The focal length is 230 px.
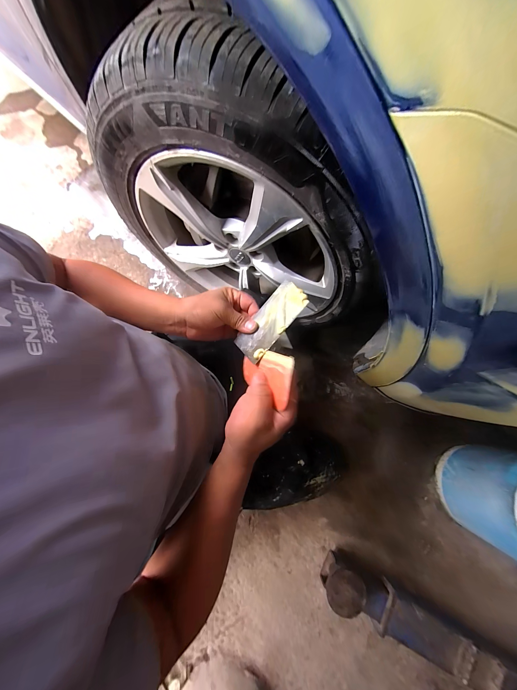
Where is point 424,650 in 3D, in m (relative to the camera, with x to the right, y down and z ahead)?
(0.420, 0.772, 0.588)

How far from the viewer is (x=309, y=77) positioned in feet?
0.515

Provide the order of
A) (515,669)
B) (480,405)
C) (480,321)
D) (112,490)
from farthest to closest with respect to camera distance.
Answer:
(515,669)
(480,405)
(480,321)
(112,490)

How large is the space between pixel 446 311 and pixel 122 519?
0.342 m

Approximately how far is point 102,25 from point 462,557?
1.539 m

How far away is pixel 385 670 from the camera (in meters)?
0.654

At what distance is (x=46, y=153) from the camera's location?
3.413 ft

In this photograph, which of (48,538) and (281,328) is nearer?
(48,538)

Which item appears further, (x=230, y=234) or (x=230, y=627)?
(x=230, y=627)

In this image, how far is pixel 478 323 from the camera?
21.4cm

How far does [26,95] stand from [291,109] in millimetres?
1608

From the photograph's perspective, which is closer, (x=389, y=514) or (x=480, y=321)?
(x=480, y=321)

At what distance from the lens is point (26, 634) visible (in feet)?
0.409

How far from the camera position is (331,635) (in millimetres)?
652

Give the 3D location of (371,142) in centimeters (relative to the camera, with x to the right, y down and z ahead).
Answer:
(7.9, -14.2, 16.2)

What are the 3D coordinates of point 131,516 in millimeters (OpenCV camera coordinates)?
(-106, 144, 195)

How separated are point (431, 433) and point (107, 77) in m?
1.172

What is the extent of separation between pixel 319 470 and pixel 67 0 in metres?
0.960

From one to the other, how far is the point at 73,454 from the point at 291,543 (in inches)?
31.57

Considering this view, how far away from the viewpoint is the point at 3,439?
0.149 metres

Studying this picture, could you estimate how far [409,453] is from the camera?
807 millimetres

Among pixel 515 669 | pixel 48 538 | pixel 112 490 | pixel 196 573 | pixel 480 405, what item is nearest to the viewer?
pixel 48 538

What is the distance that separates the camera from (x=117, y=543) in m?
0.179
